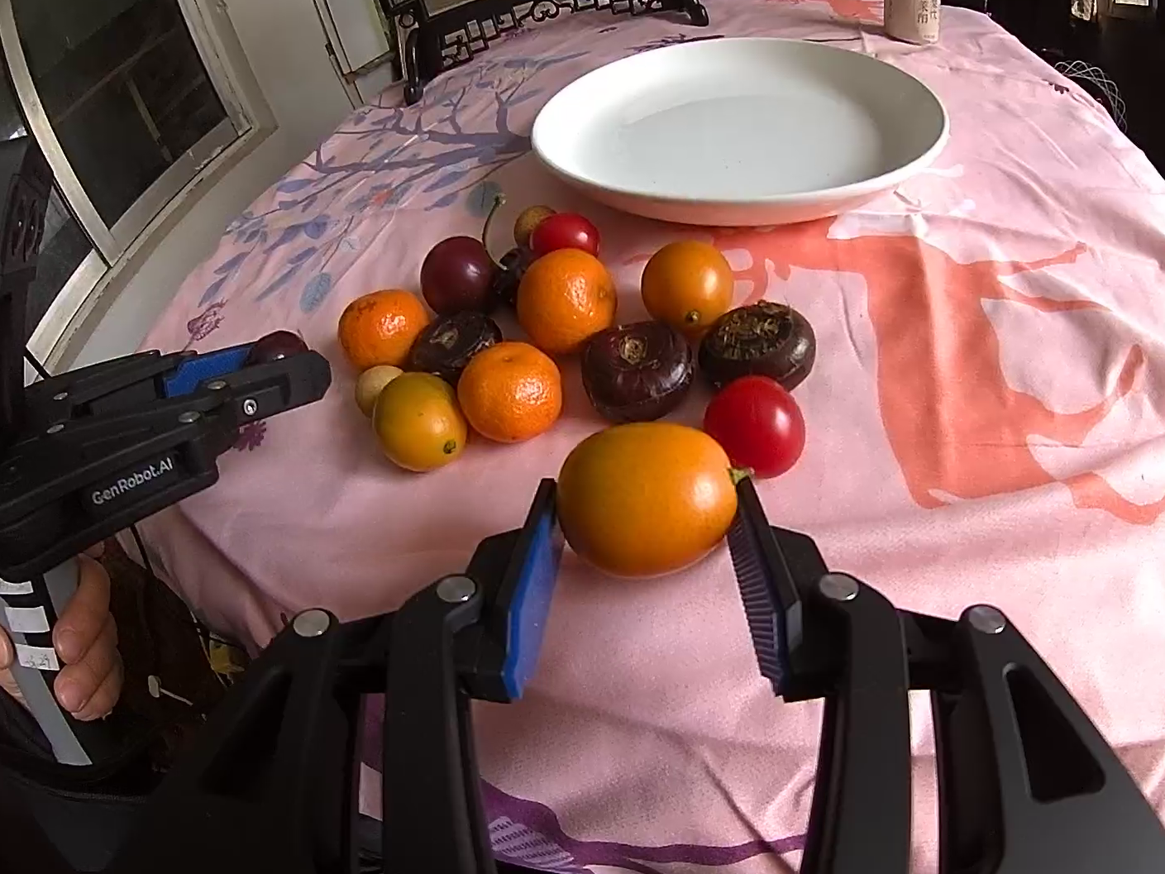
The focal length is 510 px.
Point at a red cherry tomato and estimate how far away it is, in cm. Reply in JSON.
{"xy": [752, 425], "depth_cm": 14.8}
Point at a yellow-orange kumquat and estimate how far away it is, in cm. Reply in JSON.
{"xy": [647, 499], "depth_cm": 9.9}
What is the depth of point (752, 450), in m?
0.147
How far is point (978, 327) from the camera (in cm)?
17.8
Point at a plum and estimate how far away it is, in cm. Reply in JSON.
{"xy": [457, 274], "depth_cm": 21.6}
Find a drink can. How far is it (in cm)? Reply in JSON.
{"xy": [912, 4], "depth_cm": 38.2}
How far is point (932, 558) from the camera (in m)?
0.122
